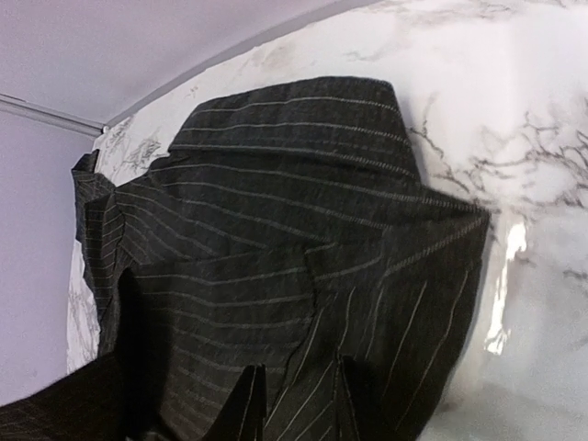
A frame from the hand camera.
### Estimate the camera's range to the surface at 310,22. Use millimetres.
That's 179 millimetres.

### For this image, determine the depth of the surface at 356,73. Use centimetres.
Looks like 14.1 centimetres.

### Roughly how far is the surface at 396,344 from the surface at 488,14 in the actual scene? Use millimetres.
My estimate is 137 millimetres.

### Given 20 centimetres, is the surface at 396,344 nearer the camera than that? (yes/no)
yes

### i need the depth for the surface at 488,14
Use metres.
Estimated at 0.096 metres.

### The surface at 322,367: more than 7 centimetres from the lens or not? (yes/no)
yes

